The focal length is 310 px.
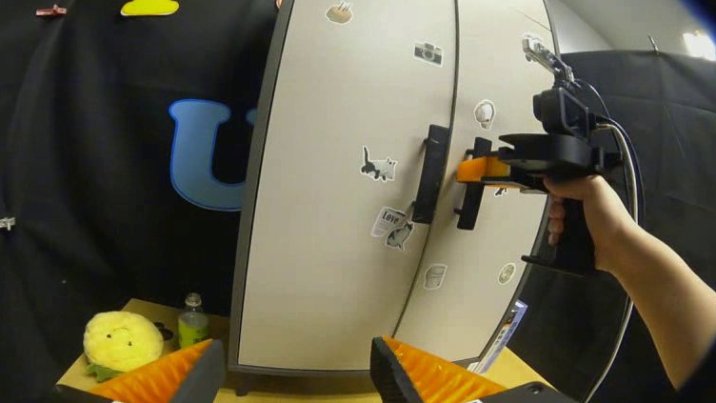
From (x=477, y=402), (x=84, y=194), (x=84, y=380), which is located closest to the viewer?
(x=477, y=402)

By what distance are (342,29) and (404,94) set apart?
0.135m

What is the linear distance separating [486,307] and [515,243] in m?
0.152

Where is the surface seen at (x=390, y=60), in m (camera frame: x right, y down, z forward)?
(0.055, -0.222, 0.385)

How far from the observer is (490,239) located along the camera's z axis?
0.495 m

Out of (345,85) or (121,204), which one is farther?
(121,204)

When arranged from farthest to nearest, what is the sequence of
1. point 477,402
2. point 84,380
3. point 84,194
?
1. point 84,194
2. point 84,380
3. point 477,402

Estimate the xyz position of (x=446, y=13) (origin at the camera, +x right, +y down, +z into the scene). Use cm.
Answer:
(16.5, -34.2, 39.7)

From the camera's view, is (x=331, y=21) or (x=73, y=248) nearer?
(x=331, y=21)

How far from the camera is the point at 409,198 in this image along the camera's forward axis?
1.422ft

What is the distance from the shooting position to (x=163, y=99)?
0.613 m

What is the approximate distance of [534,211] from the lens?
51.8 cm

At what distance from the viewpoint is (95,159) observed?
569 mm

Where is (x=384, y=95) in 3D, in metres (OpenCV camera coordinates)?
(0.041, -0.162, 0.392)

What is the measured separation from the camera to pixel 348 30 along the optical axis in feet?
1.179

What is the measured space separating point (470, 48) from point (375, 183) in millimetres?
304

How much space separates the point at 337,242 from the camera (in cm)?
41.5

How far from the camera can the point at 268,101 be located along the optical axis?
1.145 feet

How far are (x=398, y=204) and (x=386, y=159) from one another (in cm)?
7.4

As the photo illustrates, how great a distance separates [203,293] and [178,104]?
1.996ft

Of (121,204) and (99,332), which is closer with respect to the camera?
(99,332)

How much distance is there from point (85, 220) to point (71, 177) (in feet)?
0.477

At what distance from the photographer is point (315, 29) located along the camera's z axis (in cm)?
34.5
